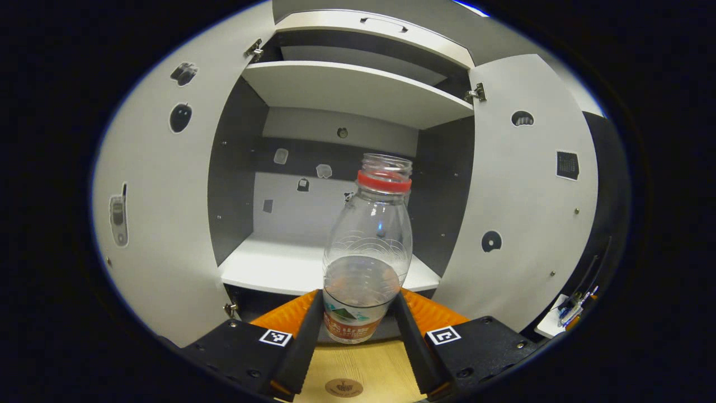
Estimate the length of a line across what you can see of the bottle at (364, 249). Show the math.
Actual size ≈ 5.1 cm
Endpoints: (327, 242), (411, 258)
Size in the image = √((411 − 327)² + (258 − 242)²) = 86 px
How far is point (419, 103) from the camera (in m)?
0.334
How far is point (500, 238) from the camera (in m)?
0.217
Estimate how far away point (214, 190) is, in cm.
23.8
